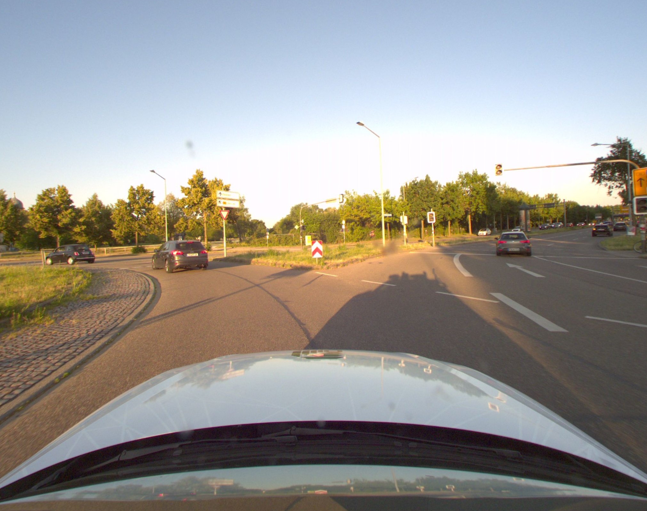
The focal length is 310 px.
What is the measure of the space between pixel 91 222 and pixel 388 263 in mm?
44946

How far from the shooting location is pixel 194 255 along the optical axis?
45.0 ft

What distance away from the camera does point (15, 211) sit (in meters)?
45.0

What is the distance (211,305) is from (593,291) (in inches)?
350

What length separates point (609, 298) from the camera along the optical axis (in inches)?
272

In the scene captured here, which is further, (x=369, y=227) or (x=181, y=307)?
(x=369, y=227)

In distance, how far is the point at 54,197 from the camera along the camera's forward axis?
38.6 metres

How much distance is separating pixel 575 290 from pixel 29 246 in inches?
3852

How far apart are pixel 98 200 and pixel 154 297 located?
52.6 meters

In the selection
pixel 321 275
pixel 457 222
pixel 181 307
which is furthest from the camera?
pixel 457 222

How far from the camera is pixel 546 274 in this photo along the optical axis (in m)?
10.6

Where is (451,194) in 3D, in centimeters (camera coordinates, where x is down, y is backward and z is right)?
(-1176, -6009, 2456)

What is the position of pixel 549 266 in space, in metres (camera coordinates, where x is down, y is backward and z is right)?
(0.38, -12.67, 8.93)

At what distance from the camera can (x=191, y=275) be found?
12.7 metres

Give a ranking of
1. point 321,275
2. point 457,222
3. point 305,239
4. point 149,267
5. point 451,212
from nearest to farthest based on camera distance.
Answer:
1. point 321,275
2. point 149,267
3. point 305,239
4. point 451,212
5. point 457,222

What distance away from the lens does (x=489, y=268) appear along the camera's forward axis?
40.5ft

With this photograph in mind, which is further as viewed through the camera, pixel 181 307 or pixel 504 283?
pixel 504 283

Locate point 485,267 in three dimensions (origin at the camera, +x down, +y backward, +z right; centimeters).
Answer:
(45, -1276, 650)

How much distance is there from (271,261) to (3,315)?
459 inches

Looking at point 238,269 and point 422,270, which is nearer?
point 422,270

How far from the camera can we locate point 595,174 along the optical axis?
36.8m

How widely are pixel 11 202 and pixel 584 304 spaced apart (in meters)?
64.8

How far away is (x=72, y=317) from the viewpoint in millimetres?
5760
